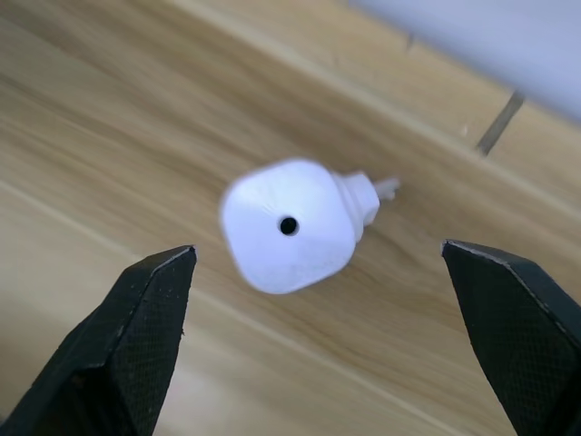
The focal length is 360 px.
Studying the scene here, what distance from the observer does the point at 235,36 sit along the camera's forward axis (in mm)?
196

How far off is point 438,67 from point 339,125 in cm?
6.8

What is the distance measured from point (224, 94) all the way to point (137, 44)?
5.6cm

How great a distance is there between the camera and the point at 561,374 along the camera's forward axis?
6.0 centimetres

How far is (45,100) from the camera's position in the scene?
0.19 metres

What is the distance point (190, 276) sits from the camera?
0.326 feet

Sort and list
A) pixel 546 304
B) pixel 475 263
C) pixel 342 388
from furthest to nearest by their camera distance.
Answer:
pixel 342 388, pixel 475 263, pixel 546 304

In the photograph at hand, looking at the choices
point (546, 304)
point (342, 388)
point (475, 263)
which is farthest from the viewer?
point (342, 388)

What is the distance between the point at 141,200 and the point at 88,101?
0.06 meters

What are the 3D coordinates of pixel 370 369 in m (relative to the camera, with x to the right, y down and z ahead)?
(0.044, 0.082, 0.189)

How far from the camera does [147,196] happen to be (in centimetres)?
19.1

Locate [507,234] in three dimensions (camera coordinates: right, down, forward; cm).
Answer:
(12.2, 1.0, 19.6)

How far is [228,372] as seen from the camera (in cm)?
18.7

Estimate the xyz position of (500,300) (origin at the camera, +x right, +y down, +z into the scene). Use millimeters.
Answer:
(46, 18, 76)

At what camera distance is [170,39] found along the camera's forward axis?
195mm

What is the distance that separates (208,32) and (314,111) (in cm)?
7.4

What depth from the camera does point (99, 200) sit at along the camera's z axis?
19.0cm

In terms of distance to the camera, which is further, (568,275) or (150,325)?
(568,275)

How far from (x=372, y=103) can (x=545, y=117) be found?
0.343 ft

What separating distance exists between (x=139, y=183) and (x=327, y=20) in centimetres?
13.8

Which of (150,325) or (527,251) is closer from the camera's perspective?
(150,325)

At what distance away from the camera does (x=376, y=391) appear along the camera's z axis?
18.9 cm

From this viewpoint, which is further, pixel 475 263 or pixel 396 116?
pixel 396 116
